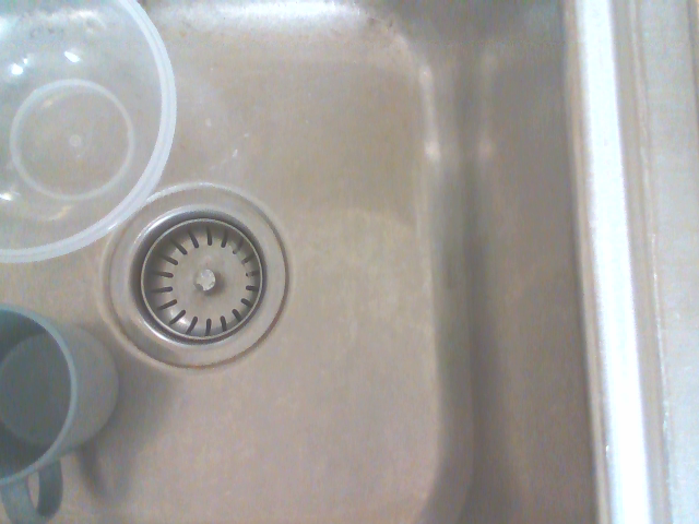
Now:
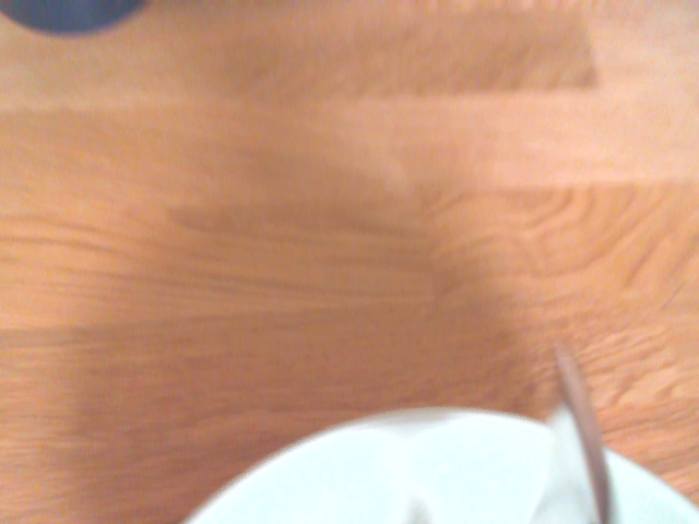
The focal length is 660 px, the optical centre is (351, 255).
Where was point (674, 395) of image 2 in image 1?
out of view
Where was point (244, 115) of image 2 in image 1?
out of view
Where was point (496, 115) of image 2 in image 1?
out of view
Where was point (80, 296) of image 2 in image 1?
out of view
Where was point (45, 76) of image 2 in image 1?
out of view
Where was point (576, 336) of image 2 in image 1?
out of view
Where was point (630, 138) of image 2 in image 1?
out of view
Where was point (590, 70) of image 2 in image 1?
out of view
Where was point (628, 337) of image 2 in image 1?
out of view
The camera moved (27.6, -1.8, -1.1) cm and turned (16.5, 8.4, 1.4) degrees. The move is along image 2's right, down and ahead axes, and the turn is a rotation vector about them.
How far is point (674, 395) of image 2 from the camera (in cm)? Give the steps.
In image 1: out of view, so can't triangulate
Depth ≈ 27.5 cm
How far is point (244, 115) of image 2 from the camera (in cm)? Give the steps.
In image 1: out of view, so can't triangulate
Depth ≈ 29.5 cm
